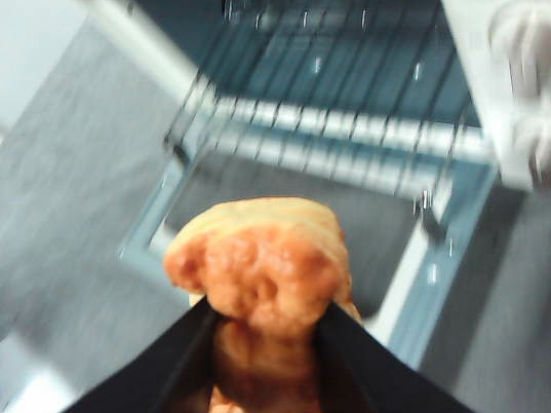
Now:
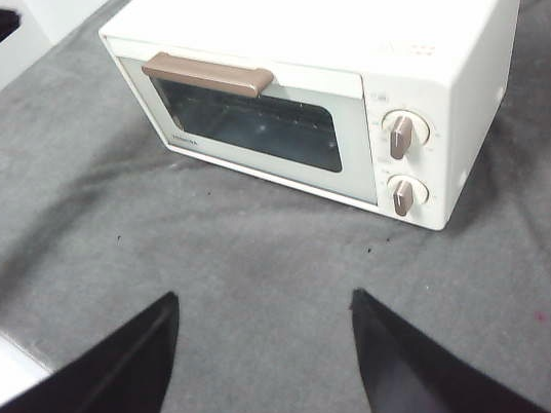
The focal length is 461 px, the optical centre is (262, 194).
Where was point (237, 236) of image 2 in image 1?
hidden
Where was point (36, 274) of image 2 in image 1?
[83, 301]
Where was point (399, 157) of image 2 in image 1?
[532, 94]
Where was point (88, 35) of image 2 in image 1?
out of view
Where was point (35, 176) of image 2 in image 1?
[76, 180]
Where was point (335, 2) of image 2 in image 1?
out of view
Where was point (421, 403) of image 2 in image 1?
on the gripper
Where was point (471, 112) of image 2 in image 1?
out of view
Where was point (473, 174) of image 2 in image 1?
out of view
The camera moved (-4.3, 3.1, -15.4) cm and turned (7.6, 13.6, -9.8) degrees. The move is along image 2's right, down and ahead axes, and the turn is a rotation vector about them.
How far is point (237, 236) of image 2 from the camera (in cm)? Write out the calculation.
In image 1: hidden, so can't triangulate
Depth by eye ≈ 52.7 cm
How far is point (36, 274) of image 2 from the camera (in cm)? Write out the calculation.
In image 1: (83, 301)
Lens distortion: small
Without the rotation = (83, 301) rotated by (-7.6, -13.6, 9.8) degrees = (-95, 339)
Parallax in x = -95 − 36 = -131 px
Pixels from centre = -95 − 262 = -357 px
Depth = (focal length × move right − pixels from centre × move ahead) / parallax = (461 × (-4.3) − (-357) × (-15.4)) / (-131) = (-1982.3 − 5497.8) / (-131) = -7480.1 / (-131) = 57.1 cm
